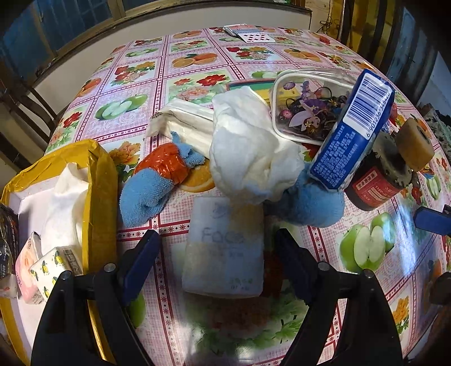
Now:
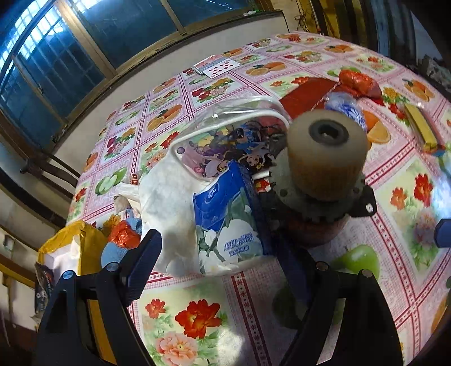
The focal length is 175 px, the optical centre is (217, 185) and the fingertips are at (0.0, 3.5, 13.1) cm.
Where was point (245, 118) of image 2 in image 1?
[348, 87]
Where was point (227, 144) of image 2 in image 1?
[330, 102]
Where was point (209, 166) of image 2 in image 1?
[298, 115]
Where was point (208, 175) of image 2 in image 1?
[290, 124]
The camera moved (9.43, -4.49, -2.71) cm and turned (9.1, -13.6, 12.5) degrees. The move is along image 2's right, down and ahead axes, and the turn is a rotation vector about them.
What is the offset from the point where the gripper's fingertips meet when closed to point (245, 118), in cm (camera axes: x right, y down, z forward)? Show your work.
Match in image 1: (348, 87)
Lens distortion: too large to triangulate
Depth ~ 11.6 cm
Right of the camera ~ 1.9 cm
Down from the camera ~ -4.7 cm
Offset = (right, down, depth) - fingertips = (1.9, -4.7, 11.6) - (0.0, 3.5, 13.1) = (1.9, -8.2, -1.5) cm
Would closing now pinch that exact spot? no
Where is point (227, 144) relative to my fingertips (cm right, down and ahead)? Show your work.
Match in image 1: (330, 102)
Lens distortion: too large to triangulate
Depth ~ 13.3 cm
Right of the camera ~ 0.8 cm
Down from the camera ~ -3.3 cm
Offset = (right, down, depth) - fingertips = (0.8, -3.3, 13.3) - (0.0, 3.5, 13.1) = (0.8, -6.8, 0.2) cm
Would closing now pinch that exact spot? no
